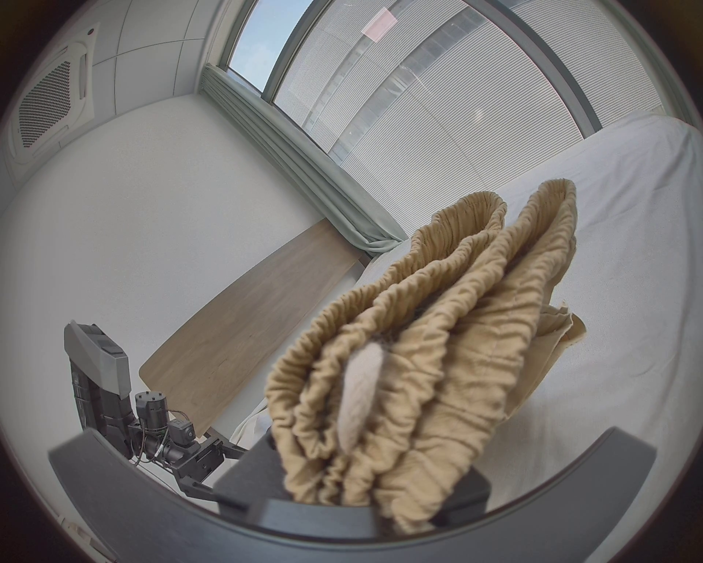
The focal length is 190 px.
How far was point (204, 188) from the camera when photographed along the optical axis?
3.074 ft

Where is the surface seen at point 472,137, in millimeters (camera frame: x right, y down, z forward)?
(647, -766, 746)

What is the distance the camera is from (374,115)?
93.1cm

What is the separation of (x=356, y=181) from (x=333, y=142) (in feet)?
1.190

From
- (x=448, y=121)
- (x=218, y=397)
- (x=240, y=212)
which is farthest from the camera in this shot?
(x=240, y=212)

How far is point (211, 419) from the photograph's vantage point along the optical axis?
1.907 feet

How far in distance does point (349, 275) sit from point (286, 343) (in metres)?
0.653

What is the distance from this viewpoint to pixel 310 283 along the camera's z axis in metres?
1.103

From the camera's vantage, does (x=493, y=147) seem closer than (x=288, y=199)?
Yes

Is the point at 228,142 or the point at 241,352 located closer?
the point at 241,352

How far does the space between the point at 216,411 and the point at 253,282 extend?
25.24 inches

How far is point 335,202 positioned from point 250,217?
22.07 inches

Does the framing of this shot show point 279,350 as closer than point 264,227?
Yes

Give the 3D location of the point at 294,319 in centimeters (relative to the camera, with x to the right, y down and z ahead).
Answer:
(-29.7, 20.0, 97.4)

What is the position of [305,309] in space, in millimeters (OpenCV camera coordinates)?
(-251, 150, 1028)

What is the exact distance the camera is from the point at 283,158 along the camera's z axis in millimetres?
1166

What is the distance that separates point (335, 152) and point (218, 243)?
1000mm

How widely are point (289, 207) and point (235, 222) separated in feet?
1.290

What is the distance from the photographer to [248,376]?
74.3 centimetres

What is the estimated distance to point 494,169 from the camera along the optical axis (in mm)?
783

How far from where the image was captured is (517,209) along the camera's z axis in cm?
46.6

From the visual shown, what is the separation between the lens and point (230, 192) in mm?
1038

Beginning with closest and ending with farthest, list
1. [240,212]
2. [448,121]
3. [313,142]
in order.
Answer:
[448,121]
[240,212]
[313,142]
